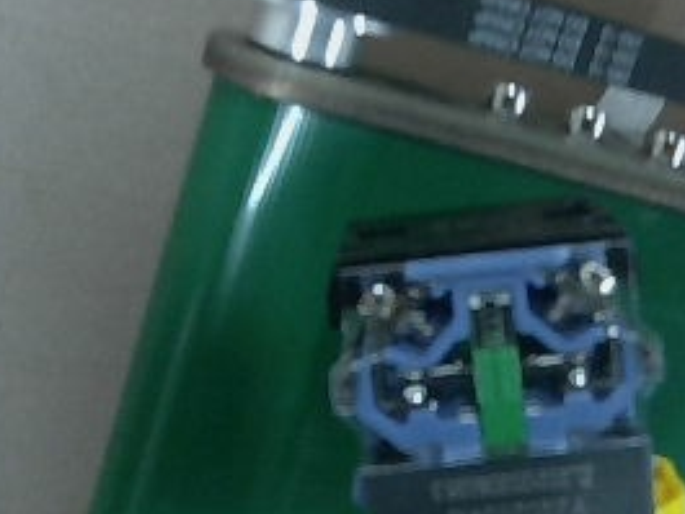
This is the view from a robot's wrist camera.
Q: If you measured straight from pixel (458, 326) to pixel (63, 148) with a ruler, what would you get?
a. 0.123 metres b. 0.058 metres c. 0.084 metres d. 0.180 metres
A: a. 0.123 metres
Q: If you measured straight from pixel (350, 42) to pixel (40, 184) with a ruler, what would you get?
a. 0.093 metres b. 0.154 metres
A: a. 0.093 metres
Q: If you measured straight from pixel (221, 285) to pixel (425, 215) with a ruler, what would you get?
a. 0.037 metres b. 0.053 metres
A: a. 0.037 metres
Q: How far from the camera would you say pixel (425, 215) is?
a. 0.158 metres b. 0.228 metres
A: a. 0.158 metres
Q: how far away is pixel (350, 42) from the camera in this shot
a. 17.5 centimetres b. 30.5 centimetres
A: a. 17.5 centimetres
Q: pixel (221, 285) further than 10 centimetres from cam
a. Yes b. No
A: a. Yes
